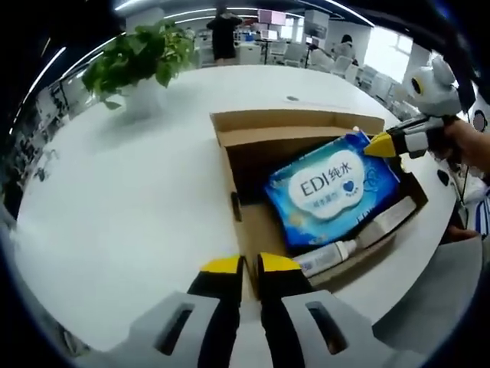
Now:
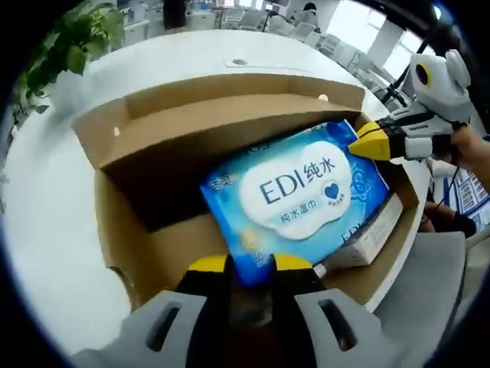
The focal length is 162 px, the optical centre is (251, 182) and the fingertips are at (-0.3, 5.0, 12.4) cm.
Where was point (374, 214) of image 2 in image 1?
[385, 202]
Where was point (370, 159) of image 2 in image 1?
[381, 158]
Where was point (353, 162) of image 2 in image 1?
[367, 163]
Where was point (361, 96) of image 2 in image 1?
[382, 124]
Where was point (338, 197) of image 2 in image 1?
[353, 190]
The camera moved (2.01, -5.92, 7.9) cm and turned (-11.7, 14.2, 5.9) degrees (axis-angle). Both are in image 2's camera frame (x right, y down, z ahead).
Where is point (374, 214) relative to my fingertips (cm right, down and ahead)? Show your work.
Same point in image 1: (385, 202)
Lens distortion: large, but it has little effect on this depth
With the camera's turn undone = (385, 202) rotated by (11.7, -14.2, -5.9) degrees = (328, 158)
Parallax in y = 158 - 214 = -56 px
Pixels from centre = 158 - 182 = -24 px
Depth = (focal length × move down - pixels from centre × move ahead) / parallax = (162 × (-5.92) - (-24) × 7.9) / (-56) = (-959.04 - (-189.6)) / (-56) = -769.44 / (-56) = 13.7 cm
Right of the camera ≈ 13.5 cm
Down from the camera ≈ 3.4 cm
From the fingertips = (right, down, depth) - fingertips = (13.5, 3.4, 13.7) - (-0.3, 5.0, 12.4) = (13.8, -1.6, 1.3) cm
If I closed now, would that point be between the fingertips? no
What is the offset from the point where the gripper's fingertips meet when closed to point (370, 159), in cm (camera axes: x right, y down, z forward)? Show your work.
Same point in image 1: (381, 158)
Lens distortion: too large to triangulate
Estimated depth ≈ 14.6 cm
Right of the camera ≈ 13.5 cm
Down from the camera ≈ -2.6 cm
From the fingertips = (right, down, depth) - fingertips = (13.5, -2.6, 14.6) - (-0.3, 5.0, 12.4) = (13.8, -7.6, 2.2) cm
If I closed now, would that point be between the fingertips? no
